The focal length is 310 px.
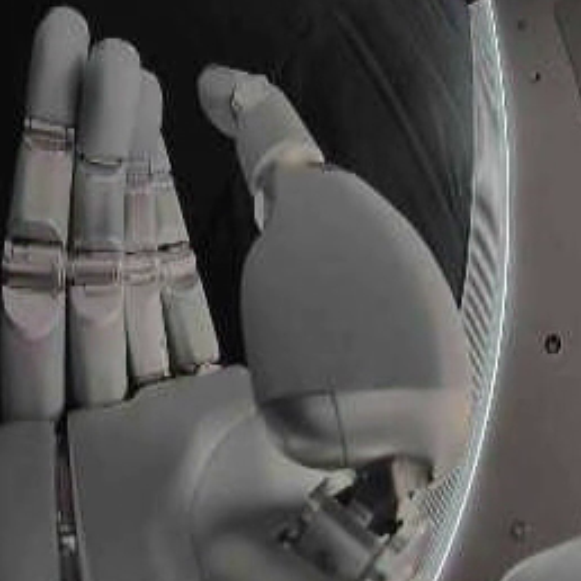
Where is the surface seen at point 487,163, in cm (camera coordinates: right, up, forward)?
(154.3, 66.5, 204.0)

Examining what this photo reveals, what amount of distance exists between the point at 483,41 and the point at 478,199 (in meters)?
1.638

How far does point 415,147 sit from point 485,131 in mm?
1410

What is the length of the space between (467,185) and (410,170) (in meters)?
0.921

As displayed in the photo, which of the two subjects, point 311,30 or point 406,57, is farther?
point 406,57

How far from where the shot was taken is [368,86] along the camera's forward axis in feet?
3.452

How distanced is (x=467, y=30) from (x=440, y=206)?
220.7 cm

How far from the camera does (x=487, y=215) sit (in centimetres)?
189.0

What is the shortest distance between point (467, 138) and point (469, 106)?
35.7cm

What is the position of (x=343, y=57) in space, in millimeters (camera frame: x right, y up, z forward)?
(217, 643, 949)

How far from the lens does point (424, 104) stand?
4.681 ft

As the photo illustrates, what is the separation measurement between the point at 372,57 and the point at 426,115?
0.519 meters

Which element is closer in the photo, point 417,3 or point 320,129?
point 320,129

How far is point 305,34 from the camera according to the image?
2.653ft

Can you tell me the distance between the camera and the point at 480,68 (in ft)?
7.797

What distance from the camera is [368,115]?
3.434ft

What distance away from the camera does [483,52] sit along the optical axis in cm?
239.0

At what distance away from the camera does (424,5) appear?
5.151 ft

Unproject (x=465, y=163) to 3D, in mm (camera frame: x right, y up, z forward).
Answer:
(1236, 619, 1892)

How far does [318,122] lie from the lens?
2.796ft
